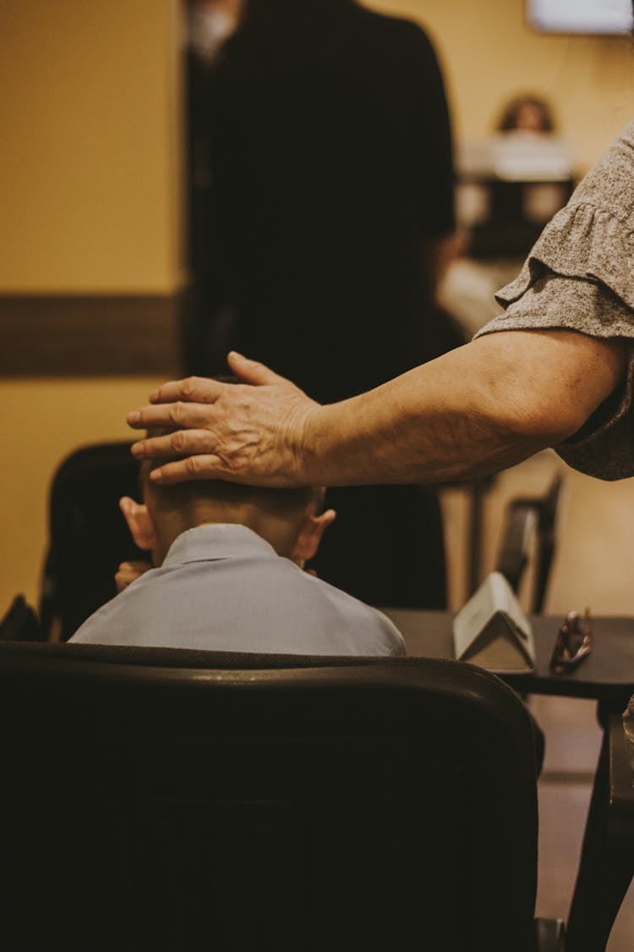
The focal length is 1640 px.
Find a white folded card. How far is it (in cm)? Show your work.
Location: (494, 630)
Edge pixels: (482, 583), (508, 673)
Span in the image = √((508 - 482)² + (673 - 583)²) = 94 px
Physical span ≈ 9.0 cm
Depth = focal length · physical span / span in the image = 1640 · 9.0 / 94 = 157.0 cm
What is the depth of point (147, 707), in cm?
115.2
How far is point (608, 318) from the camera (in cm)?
136.0
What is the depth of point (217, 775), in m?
1.173
